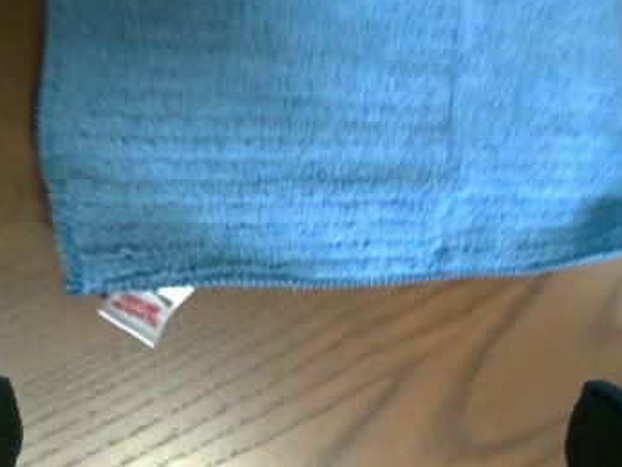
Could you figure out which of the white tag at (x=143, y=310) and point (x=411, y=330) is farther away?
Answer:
point (x=411, y=330)
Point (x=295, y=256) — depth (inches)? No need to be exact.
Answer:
about 8in
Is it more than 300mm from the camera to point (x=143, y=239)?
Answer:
nope
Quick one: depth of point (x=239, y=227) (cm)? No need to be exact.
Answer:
about 20cm
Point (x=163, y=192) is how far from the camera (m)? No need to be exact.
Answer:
about 0.19m
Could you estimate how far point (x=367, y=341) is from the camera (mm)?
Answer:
about 229mm
